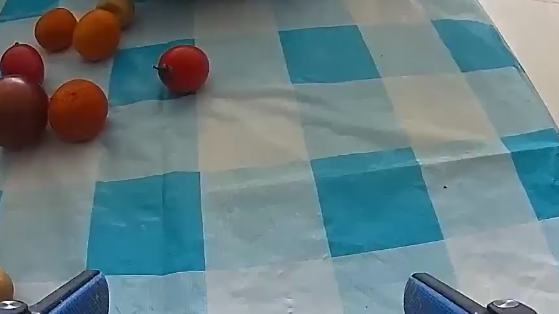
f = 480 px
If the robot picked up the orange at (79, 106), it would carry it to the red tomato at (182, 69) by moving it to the right in the frame.
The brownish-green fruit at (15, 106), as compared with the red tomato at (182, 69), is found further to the left in the image.
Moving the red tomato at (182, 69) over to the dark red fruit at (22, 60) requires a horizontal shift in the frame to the left.
